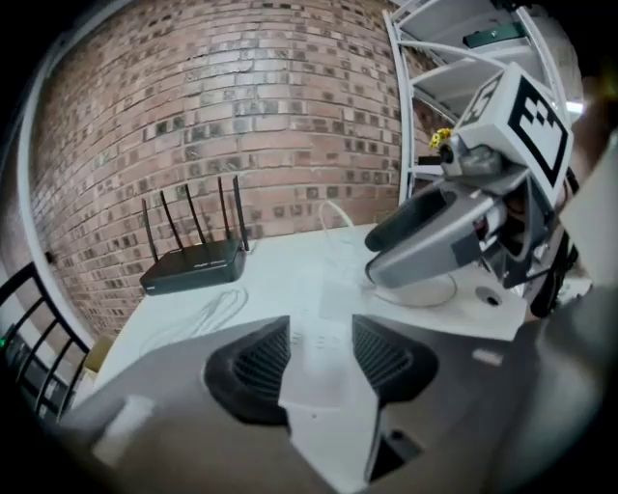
Q1. What's the camera's distance to the white power strip seen at x=319, y=341? Roughly is fine.
A1. The depth is 7 inches.

Q2. Estimate how far from the lens pixel x=423, y=215 is. Roughly is fine.
A2. Estimated at 5 inches.

Q3. Camera distance of pixel x=244, y=171? Roughly is fine.
A3. Roughly 16 inches from the viewpoint.

